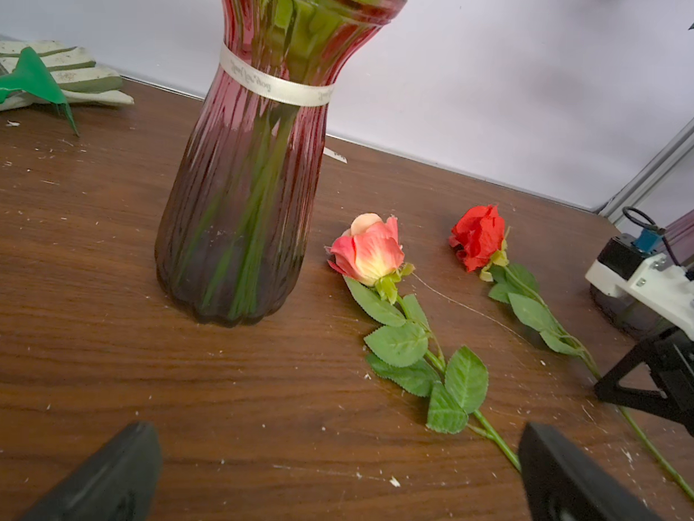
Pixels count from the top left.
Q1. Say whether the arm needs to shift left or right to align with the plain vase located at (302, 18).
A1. Left for the plain vase located at (302, 18).

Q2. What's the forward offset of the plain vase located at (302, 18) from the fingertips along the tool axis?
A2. 11.5 cm.

